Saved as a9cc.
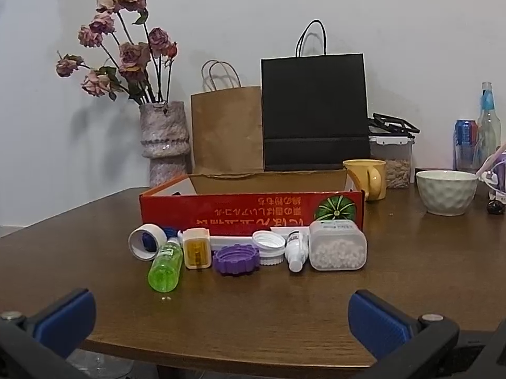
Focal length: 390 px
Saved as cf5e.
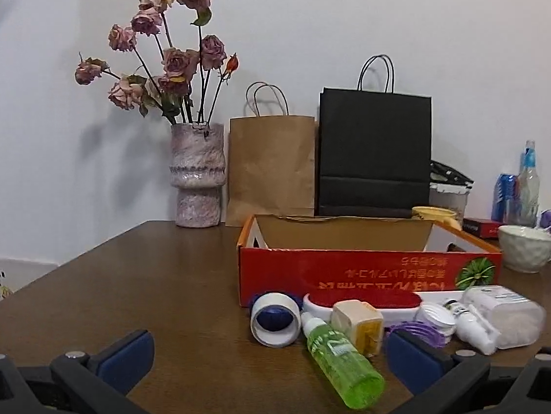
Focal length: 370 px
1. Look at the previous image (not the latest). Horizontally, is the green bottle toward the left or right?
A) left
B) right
A
